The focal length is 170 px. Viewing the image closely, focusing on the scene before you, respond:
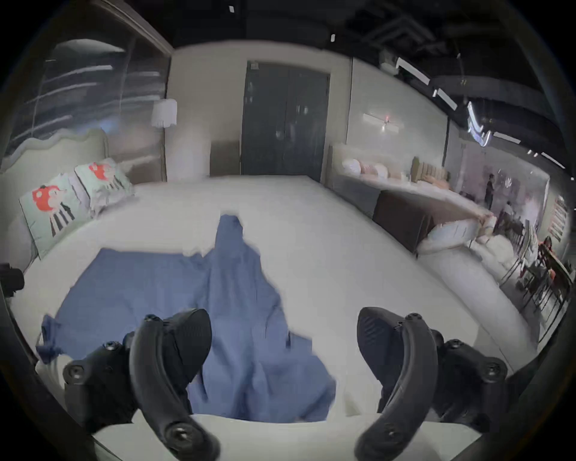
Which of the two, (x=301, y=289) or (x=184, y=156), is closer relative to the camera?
(x=301, y=289)

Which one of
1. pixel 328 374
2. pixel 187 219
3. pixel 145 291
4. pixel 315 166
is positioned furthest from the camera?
pixel 315 166

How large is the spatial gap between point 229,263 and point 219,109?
2862mm

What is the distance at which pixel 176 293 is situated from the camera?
0.884 ft

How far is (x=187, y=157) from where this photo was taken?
2344 mm

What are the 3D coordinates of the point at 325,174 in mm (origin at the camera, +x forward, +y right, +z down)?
(3052, 701, -1068)

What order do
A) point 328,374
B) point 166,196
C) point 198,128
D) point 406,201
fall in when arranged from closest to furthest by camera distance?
point 328,374 → point 166,196 → point 406,201 → point 198,128

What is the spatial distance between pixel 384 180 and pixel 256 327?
2608 millimetres

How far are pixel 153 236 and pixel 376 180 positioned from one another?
2415 millimetres

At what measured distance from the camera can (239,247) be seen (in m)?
0.428

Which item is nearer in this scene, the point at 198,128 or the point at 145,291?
the point at 145,291

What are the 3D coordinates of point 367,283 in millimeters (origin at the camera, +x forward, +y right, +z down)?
(352, 180, 117)

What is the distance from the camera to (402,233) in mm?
1341

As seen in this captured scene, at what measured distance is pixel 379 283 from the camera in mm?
351

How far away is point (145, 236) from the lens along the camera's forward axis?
16.84 inches

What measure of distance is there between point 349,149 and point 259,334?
317.9 centimetres

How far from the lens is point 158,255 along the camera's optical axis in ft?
1.173

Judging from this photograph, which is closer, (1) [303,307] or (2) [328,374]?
(2) [328,374]

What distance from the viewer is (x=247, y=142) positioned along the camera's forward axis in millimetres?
2525

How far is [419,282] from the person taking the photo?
1.156 ft

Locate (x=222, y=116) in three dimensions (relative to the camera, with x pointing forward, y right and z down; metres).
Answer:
(2.207, -1.060, -1.858)

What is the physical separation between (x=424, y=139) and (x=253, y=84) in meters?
4.112

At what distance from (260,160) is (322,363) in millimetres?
2937
